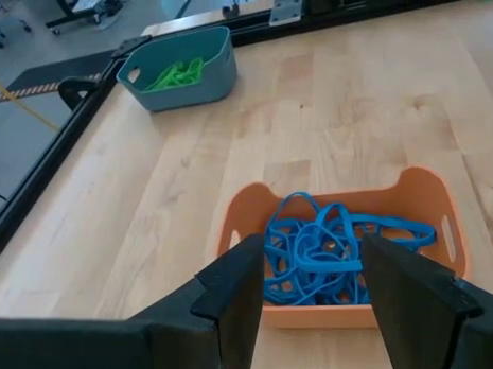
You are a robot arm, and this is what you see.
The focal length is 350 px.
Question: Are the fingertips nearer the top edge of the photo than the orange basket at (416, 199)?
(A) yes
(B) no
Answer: B

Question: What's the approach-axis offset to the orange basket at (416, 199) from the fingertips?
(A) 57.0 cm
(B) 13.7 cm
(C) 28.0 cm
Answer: B

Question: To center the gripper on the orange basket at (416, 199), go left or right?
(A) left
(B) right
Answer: B

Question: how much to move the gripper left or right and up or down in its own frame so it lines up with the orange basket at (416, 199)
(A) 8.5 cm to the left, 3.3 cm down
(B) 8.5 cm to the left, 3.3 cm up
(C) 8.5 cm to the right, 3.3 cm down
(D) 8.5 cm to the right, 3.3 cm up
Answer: C

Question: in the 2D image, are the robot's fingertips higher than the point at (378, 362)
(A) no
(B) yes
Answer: B

